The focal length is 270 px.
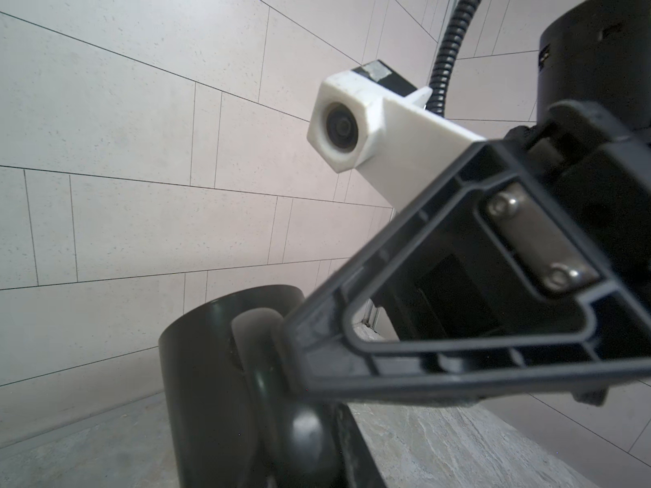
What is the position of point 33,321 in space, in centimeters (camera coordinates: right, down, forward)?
(-37.2, 9.1, 31.8)

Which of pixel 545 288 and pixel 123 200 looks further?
pixel 123 200

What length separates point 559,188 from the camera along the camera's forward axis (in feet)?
0.269

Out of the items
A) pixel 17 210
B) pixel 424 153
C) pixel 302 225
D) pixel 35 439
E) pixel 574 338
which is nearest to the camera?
pixel 574 338

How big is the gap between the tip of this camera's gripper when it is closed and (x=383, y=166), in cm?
10.9

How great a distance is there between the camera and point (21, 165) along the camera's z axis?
0.280m

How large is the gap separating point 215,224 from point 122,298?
0.170 m

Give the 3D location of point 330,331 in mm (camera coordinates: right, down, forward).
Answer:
(1, 19, 61)

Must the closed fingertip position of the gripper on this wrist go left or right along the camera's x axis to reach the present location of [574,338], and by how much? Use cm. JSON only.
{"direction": "right", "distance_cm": 6.4}

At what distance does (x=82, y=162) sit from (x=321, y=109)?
344 mm

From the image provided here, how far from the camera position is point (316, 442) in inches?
2.64

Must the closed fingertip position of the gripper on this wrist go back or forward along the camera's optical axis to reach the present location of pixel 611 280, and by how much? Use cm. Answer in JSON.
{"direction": "back", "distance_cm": 2.1}

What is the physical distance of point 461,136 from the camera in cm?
11.3

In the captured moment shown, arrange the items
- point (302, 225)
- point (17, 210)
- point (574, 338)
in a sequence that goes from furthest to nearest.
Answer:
point (302, 225) → point (17, 210) → point (574, 338)

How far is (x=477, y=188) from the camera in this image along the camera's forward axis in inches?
3.29

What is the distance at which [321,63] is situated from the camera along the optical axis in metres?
0.500

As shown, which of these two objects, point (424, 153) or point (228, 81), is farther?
point (228, 81)

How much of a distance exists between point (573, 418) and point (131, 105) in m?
0.899

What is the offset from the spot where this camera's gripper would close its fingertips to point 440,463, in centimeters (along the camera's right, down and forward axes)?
(19.4, 28.1, 35.0)

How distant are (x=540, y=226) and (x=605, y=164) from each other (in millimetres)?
19

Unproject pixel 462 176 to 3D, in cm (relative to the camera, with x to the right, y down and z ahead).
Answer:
(4.2, -1.9, 8.8)

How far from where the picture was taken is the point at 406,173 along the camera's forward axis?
13.3 centimetres

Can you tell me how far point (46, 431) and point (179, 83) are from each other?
1.626 ft

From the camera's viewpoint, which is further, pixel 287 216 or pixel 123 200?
pixel 287 216

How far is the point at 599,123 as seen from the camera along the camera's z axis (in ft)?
0.258

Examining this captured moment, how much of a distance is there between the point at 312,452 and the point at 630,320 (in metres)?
0.080

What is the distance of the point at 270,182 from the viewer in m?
0.502
